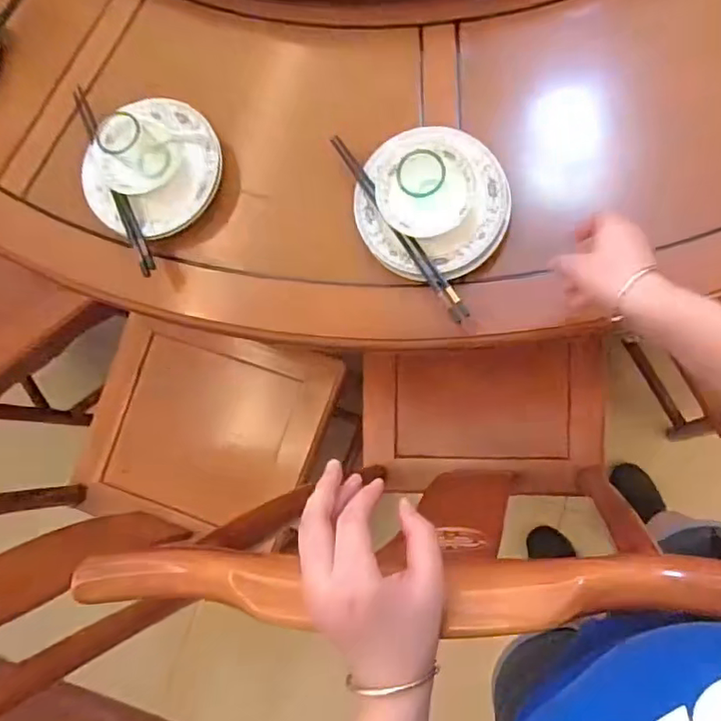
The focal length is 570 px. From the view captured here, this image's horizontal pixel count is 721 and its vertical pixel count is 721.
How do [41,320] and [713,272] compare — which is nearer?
[713,272]

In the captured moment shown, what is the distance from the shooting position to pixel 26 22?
0.829 metres

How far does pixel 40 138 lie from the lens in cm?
83.3

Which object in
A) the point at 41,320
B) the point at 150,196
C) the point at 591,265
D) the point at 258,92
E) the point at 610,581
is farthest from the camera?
the point at 41,320

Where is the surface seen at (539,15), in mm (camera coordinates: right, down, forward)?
(265, -492, 819)

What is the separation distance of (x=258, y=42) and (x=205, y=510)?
2.733 feet

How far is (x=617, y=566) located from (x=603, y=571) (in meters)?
0.011

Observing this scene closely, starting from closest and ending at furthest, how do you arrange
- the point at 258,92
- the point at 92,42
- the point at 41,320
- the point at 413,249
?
the point at 413,249 → the point at 92,42 → the point at 258,92 → the point at 41,320

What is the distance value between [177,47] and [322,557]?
2.519ft

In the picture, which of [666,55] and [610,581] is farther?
[666,55]

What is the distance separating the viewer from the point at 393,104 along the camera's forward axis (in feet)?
3.191

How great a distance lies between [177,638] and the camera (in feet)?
4.624

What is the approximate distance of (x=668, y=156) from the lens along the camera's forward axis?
852 millimetres

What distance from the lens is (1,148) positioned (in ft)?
2.753

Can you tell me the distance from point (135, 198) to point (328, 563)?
0.551 metres

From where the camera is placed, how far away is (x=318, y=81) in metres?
0.953

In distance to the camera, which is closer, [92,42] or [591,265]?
[591,265]

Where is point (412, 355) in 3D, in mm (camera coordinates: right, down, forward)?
(100, -5, 986)

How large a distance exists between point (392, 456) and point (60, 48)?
703 millimetres

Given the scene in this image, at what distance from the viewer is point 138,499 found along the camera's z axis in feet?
3.693

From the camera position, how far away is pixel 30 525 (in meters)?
1.123

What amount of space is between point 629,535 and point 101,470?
88.8 cm

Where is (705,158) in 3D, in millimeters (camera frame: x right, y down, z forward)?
(536, -313, 817)
